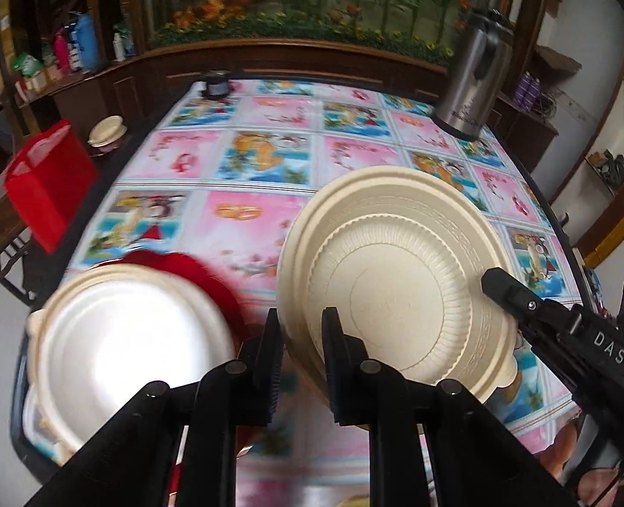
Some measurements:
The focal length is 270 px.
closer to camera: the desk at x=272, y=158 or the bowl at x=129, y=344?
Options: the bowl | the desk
the bowl
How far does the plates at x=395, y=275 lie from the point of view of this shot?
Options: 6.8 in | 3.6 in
6.8 in
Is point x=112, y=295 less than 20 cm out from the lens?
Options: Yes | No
Yes
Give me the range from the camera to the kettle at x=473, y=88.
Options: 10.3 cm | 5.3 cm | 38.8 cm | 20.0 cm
38.8 cm
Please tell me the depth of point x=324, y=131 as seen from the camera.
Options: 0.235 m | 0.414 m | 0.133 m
0.414 m
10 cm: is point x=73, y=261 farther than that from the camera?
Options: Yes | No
Yes
